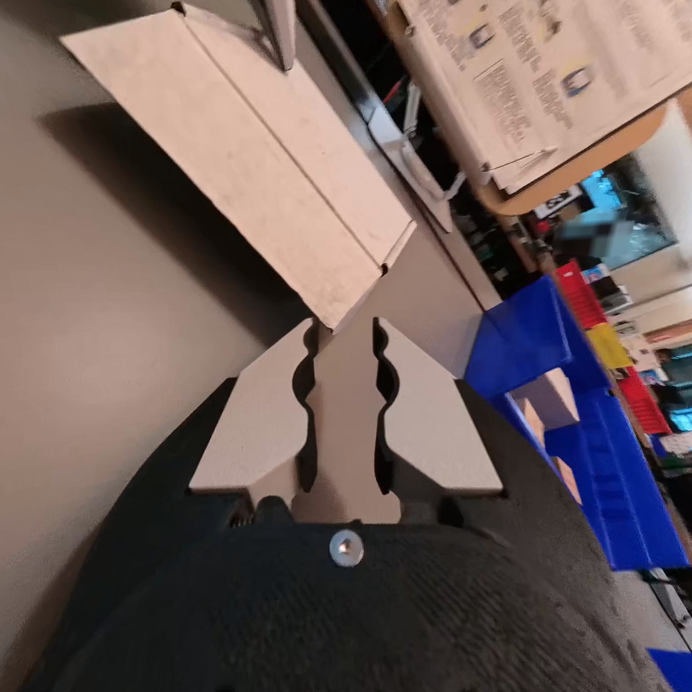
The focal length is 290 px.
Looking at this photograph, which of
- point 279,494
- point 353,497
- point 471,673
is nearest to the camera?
point 471,673

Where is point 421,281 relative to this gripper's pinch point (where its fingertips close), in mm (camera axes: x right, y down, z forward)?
(92, -64, 201)

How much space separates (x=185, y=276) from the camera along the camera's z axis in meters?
0.14

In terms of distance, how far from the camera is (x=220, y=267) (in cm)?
15.8

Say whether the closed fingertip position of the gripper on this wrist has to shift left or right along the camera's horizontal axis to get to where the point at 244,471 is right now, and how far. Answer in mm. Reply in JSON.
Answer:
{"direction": "left", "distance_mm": 23}

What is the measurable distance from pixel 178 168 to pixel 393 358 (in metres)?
0.16

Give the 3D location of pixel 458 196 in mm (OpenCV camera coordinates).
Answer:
(618, -821, 1599)

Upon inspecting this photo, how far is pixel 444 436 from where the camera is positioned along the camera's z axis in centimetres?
7.4

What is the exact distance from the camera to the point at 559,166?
381 millimetres

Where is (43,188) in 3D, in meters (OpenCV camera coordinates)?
(-0.119, -0.062, 0.114)

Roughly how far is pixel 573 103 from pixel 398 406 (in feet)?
1.65

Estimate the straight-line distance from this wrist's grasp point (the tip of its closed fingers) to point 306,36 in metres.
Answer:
0.50

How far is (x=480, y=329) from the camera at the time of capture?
42.6 centimetres

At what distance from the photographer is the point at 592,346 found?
155.0 cm

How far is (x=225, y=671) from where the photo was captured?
0.04m

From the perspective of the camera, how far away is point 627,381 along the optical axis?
1.71m

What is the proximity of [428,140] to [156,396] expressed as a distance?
1869mm

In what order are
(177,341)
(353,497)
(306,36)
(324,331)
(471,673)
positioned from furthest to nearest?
(306,36)
(324,331)
(353,497)
(177,341)
(471,673)

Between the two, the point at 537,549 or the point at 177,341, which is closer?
the point at 537,549

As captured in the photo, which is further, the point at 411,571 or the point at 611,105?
the point at 611,105

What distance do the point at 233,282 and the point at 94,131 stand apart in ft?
0.30

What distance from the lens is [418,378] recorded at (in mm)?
93

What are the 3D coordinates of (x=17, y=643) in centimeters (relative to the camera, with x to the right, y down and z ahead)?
(-8.1, 7.4, 7.2)

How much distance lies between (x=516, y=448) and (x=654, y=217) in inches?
282.75

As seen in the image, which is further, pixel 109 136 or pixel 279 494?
pixel 109 136

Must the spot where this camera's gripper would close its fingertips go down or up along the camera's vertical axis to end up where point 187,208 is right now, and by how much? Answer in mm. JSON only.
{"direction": "up", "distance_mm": 60}
